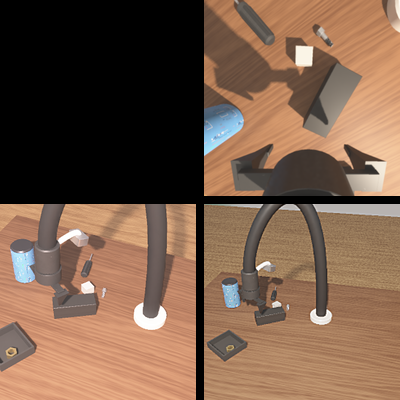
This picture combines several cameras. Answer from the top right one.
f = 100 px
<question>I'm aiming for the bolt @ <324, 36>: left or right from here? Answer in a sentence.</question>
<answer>To bring the tool in line with the bolt @ <324, 36>, nudge it right.</answer>
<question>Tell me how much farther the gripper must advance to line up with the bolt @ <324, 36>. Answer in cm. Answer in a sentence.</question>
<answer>The fingertips would draw even with the bolt @ <324, 36> after a forward move of 5.7 cm.</answer>
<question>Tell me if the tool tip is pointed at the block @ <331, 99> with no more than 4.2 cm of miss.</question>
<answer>No</answer>
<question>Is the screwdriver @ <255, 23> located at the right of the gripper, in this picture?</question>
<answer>No</answer>
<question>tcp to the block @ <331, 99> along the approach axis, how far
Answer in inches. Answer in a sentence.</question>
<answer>Depth-wise, along the approach, the block @ <331, 99> lies in front of the fingers by 1.1 in.</answer>
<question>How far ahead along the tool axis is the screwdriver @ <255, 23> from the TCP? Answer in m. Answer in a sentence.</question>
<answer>The screwdriver @ <255, 23> lies ahead of the gripper tips, along the gripper axis, by 0.046 m.</answer>
